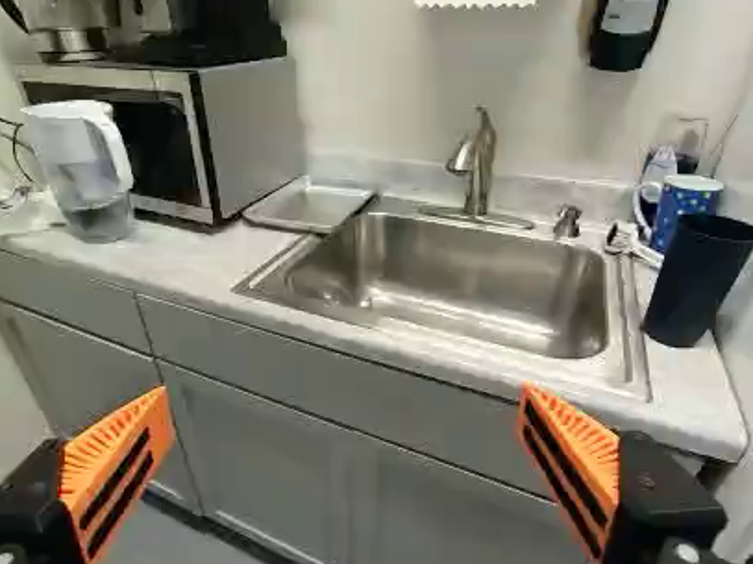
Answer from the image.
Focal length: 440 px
Which way, left or right, should you tell someone standing in front of the camera and facing it to turn so the faucet is straight ahead? Answer: left
If the faucet and the black cup were lined up directly in front of the lens without changing how far each is from it, which would stay fully visible, the faucet or the black cup? Answer: the black cup
Scanning sideways across the image, starting from which edge, right or left, would the blue dotted mug turn up sooner? Answer: right
If someone wrongly assumed the faucet and the black cup were equally far from the camera, would they overestimate or underestimate how big the black cup is compared with the faucet? Answer: overestimate
To drag the black cup toward the middle of the image, which side of it do you hold, right or left? Answer: left
After the wrist spins the camera half a turn around its viewing axis, where would the blue dotted mug be relative to the faucet: left or right? Answer: left
